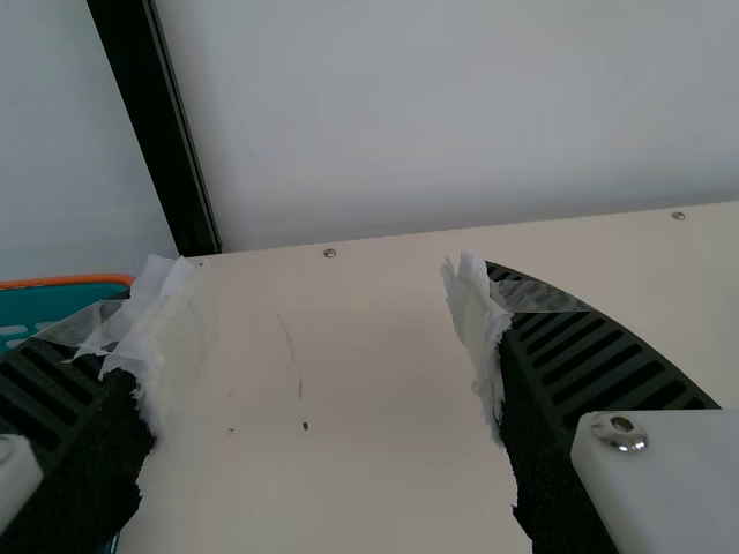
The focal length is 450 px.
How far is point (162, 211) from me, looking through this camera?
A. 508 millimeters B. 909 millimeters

A

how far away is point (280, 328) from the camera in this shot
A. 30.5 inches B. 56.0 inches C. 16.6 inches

C

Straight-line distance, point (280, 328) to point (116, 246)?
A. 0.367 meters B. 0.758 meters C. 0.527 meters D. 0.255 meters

D

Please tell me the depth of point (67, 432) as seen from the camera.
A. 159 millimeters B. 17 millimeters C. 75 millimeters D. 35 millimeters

C

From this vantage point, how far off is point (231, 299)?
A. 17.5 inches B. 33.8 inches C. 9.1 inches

A

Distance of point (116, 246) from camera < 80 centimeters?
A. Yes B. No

A

